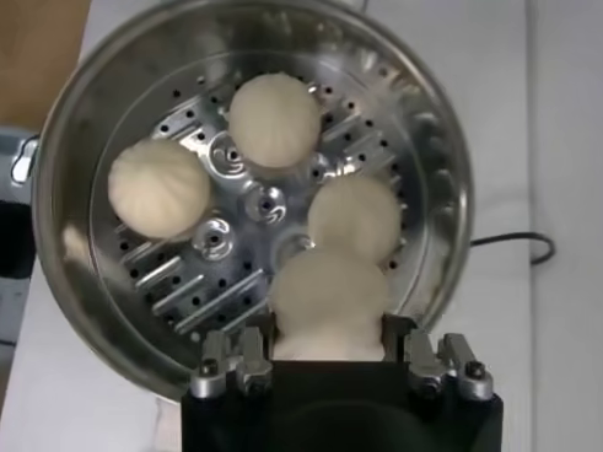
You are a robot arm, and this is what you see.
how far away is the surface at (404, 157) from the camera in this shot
14.0 inches
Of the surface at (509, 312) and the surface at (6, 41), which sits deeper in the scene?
The surface at (6, 41)
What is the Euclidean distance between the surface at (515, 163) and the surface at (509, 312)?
7.8 inches
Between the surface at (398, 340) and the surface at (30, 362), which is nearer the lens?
The surface at (398, 340)
